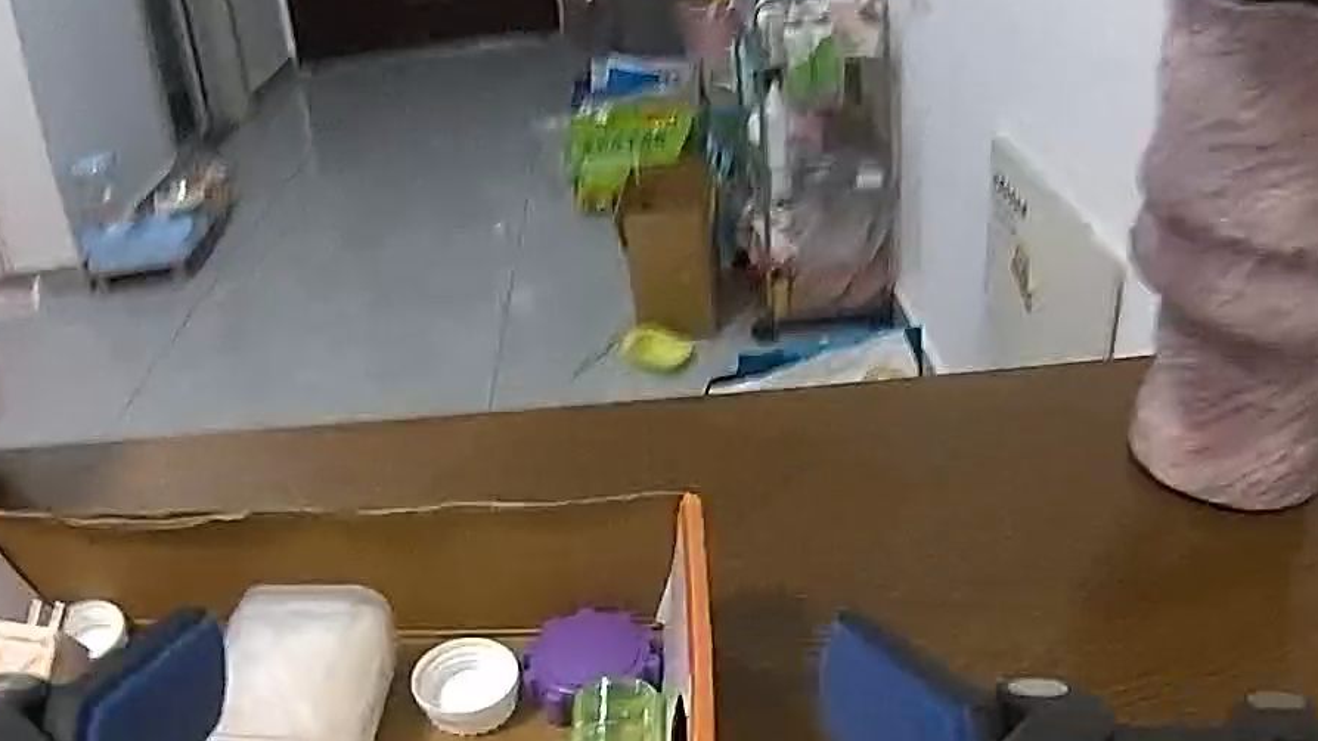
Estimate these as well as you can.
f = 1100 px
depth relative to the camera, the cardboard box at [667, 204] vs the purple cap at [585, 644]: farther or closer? Farther
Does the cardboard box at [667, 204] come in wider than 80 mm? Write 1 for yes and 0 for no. 1
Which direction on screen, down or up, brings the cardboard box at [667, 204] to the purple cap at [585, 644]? Down
